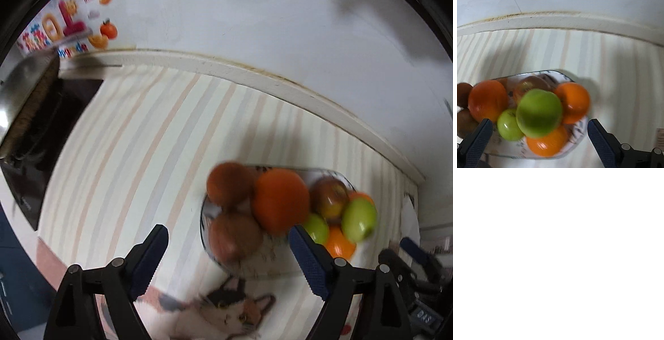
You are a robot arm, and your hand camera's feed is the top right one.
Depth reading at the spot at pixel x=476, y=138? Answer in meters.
0.071 m.
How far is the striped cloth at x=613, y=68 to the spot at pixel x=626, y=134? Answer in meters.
0.133 m.
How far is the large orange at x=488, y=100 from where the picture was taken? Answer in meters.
0.180 m.
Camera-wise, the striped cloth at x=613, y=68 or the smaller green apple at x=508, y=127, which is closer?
The smaller green apple.
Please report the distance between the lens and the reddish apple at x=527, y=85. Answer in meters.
0.189 m.
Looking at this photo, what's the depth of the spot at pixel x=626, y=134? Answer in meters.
0.205 m.
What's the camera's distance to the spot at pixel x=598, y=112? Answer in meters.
0.226 m.
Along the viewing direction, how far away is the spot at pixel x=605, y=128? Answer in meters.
0.215 m.
